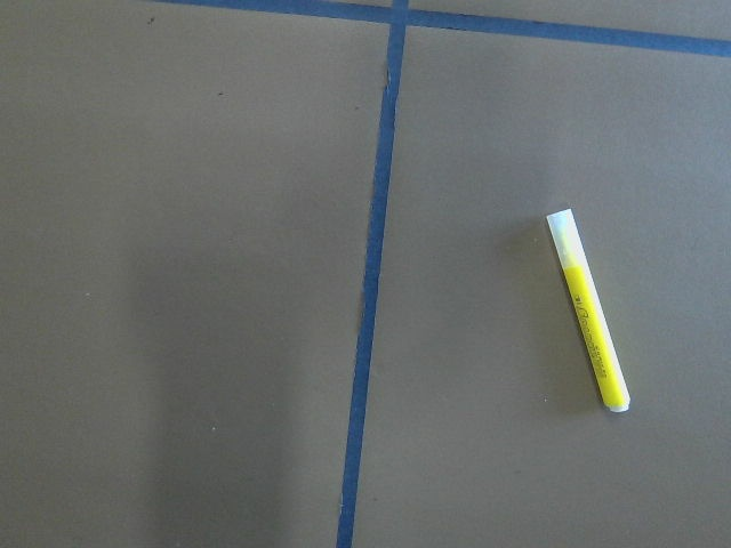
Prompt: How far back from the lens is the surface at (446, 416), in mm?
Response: It's roughly 343 millimetres from the lens.

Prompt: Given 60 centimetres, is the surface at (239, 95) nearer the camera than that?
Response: Yes

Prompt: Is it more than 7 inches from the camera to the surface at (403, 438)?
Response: Yes

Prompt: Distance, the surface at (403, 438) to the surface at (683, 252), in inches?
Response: Looks like 8.5 inches.

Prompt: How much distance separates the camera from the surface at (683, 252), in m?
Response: Estimated at 0.338 metres.

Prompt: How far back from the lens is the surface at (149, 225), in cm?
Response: 34.2 centimetres from the camera.

